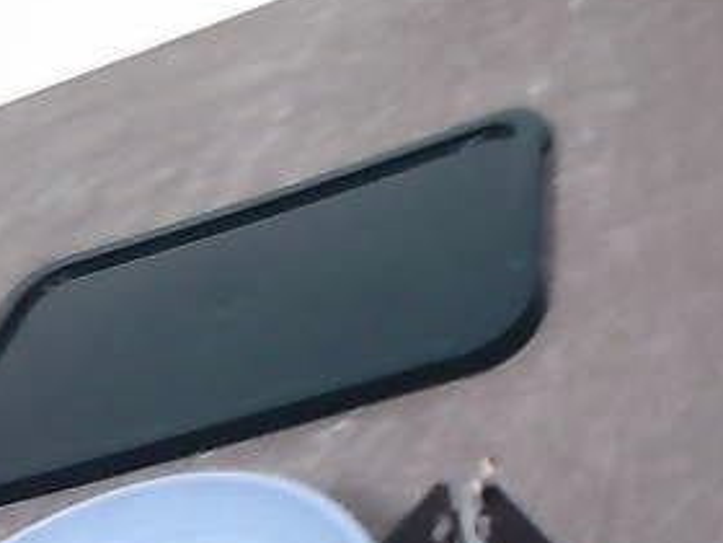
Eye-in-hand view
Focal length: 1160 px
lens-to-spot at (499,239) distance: 41 cm
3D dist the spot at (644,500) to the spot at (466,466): 6 cm
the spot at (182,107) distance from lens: 70 cm
